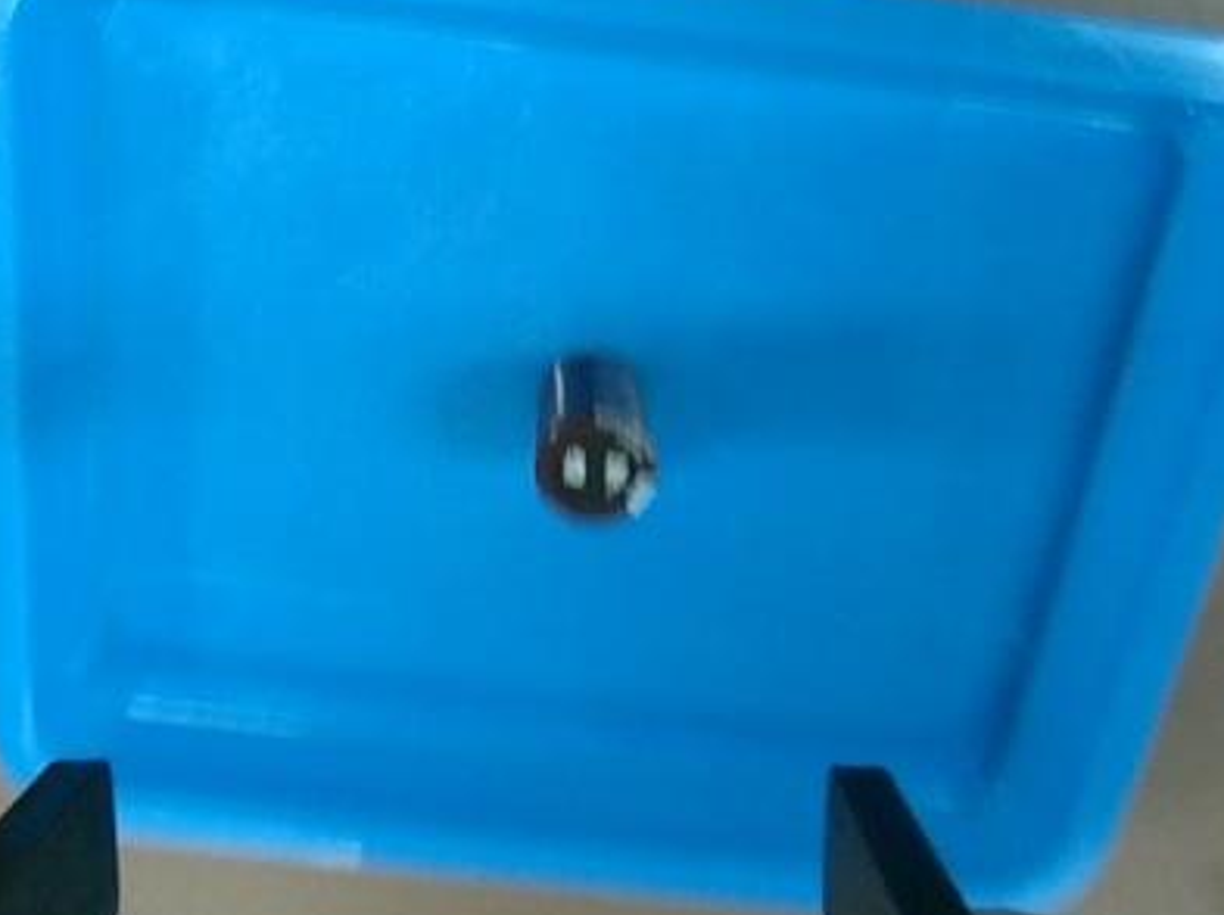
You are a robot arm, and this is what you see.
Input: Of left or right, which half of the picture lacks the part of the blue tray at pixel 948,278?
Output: Left
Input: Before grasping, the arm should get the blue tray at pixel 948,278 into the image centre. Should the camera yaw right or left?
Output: Right
